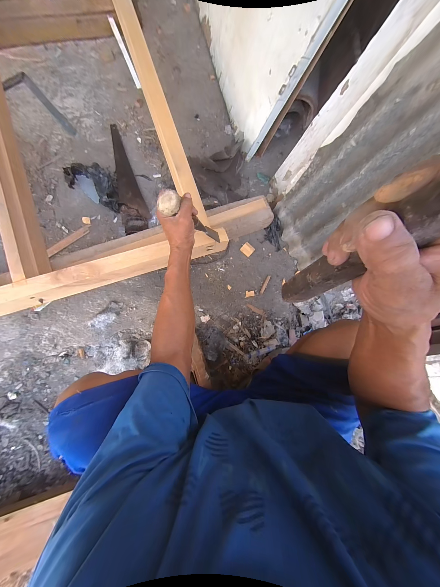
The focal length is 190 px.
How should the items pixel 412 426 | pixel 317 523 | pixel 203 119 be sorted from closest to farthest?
pixel 317 523
pixel 412 426
pixel 203 119

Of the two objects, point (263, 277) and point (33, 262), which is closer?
point (33, 262)

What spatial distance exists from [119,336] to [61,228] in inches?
18.59

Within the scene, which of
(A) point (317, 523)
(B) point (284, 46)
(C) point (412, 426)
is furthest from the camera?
(B) point (284, 46)

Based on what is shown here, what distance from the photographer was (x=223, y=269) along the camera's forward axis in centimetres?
74.4

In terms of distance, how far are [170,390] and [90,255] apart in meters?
0.58

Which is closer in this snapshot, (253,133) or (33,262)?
(33,262)

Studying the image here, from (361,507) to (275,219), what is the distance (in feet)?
2.51

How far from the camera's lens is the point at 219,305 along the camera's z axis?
0.72m

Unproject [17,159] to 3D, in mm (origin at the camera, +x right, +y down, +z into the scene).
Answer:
(-655, -434, 607)

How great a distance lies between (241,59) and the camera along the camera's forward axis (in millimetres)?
668

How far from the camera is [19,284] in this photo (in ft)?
1.65

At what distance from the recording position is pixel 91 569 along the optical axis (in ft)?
0.45

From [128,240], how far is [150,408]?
0.57 meters

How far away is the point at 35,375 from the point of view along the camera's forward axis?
2.134 feet

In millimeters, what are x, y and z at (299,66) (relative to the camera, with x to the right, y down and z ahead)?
(215, -613, 508)

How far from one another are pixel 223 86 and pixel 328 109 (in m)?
0.54

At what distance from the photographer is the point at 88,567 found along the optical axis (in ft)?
0.46

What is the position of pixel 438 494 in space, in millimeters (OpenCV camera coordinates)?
(204, 187, 175)

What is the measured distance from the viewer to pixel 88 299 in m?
0.68

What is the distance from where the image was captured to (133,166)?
772mm

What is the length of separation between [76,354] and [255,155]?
3.444 feet

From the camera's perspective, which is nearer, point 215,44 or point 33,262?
point 33,262
